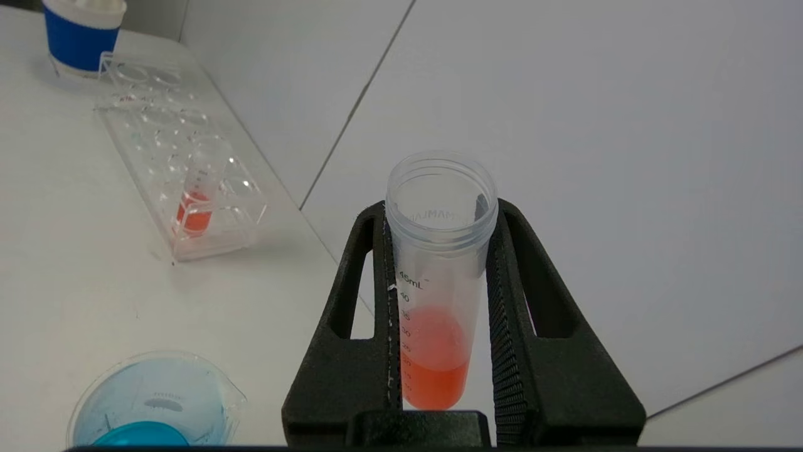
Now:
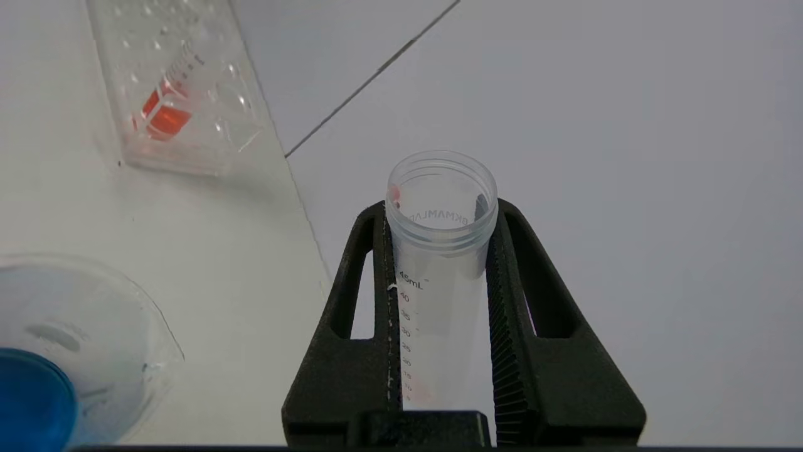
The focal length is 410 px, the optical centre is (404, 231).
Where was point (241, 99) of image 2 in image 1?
[245, 183]
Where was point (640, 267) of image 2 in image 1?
[596, 226]
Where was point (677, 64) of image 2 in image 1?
[574, 47]
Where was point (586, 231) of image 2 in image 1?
[545, 208]
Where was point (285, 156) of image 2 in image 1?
[299, 209]
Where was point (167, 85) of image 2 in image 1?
[187, 197]
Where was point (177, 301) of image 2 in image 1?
[242, 355]
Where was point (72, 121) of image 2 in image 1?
[132, 244]
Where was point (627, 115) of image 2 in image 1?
[547, 101]
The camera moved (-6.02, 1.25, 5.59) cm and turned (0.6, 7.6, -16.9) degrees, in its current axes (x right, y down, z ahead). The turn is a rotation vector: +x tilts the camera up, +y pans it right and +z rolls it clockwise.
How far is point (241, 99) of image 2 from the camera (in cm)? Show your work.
Match in image 1: (245, 183)
Lens distortion: small
With the camera's turn undone = (245, 183) rotated by (-0.6, -7.6, 16.9) degrees = (202, 130)
Shift in x = 202 − 241 = -39 px
Pixels from centre = 202 − 404 = -202 px
Depth = (focal length × move right − pixels from centre × move ahead) / shift = (410 × (-6.02) − (-202) × 5.59) / (-39) = (-2468.2 − (-1129.18)) / (-39) = -1339.02 / (-39) = 34.3 cm
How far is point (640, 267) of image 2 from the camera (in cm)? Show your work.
Match in image 1: (596, 226)
Lens distortion: small
With the camera's turn undone = (596, 226) rotated by (-0.6, -7.6, 16.9) degrees = (527, 276)
Shift in x = 527 − 640 = -113 px
Pixels from centre = 527 − 404 = 123 px
Depth = (focal length × move right − pixels from centre × move ahead) / shift = (410 × (-6.02) − 123 × 5.59) / (-113) = (-2468.2 − 687.57) / (-113) = -3155.77 / (-113) = 27.9 cm
